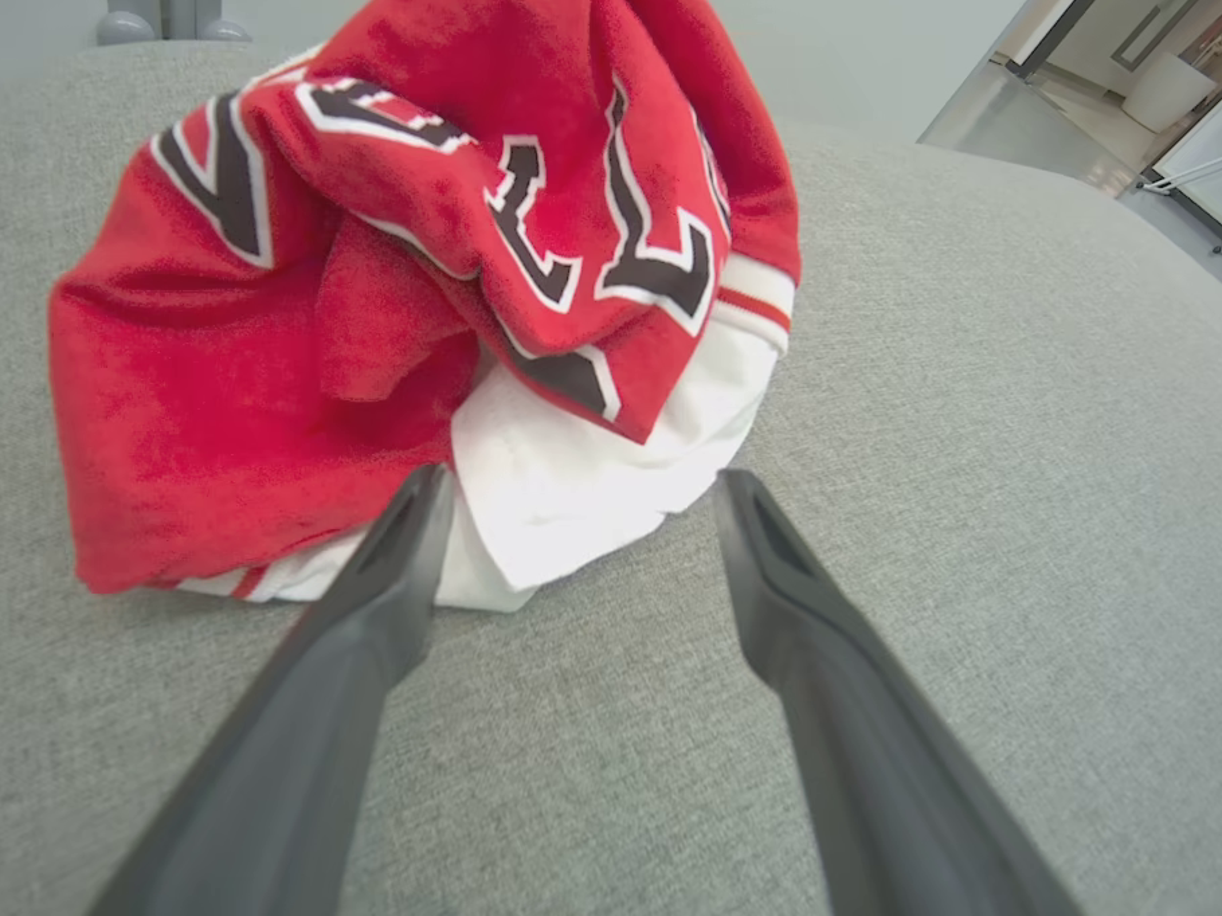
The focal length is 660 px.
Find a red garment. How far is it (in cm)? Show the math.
Pixel: (269, 333)
Endpoints: (51, 355), (770, 122)
Apparent size = sqrt((770 - 51)^2 + (355 - 122)^2) = 756 px
Physical size: about 13.6 cm
Distance from the camera = focal length * physical size / apparent size = 660 * 13.6 / 756 = 11.9 cm
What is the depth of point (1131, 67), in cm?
365.0
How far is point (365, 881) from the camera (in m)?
0.120
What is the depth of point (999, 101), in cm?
314.3
